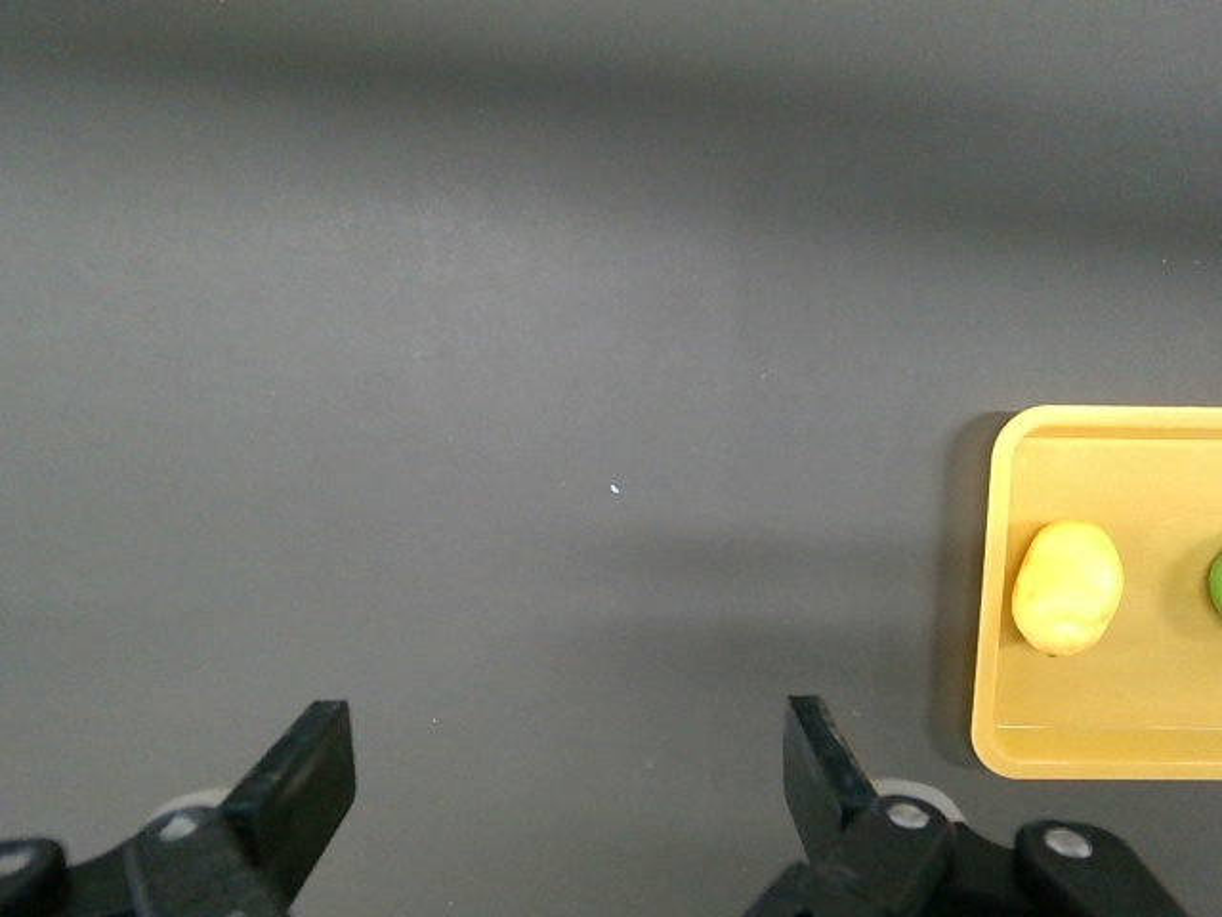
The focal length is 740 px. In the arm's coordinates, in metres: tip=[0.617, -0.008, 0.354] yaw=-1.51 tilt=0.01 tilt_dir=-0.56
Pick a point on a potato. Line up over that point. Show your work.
Potato: pixel (1066, 587)
Going straight down, the gripper lands at: (600, 515)
Error right in the picture ≈ 0.306 m
Error up in the picture ≈ -0.048 m
Picture right, in the arm's axes = (cos(yaw), sin(yaw)) = (cos(-1.51), sin(-1.51)) = (0.061, -0.998)
Picture up, in the arm's axes = (-sin(yaw), cos(yaw)) = (0.998, 0.061)
Move = error right · picture right + error up · picture up = 0.306 · (0.061, -0.998) + (-0.048) · (0.998, 0.061) = (-0.029, -0.308) m
New position = tip + move = (0.617, -0.008) + (-0.029, -0.308) = (0.588, -0.316) m
Distance to move = √((-0.029)² + (-0.308)²) = 0.309 m
Lined up before the move (within 0.02 m)? 0.309 ≥ 0.02, so no
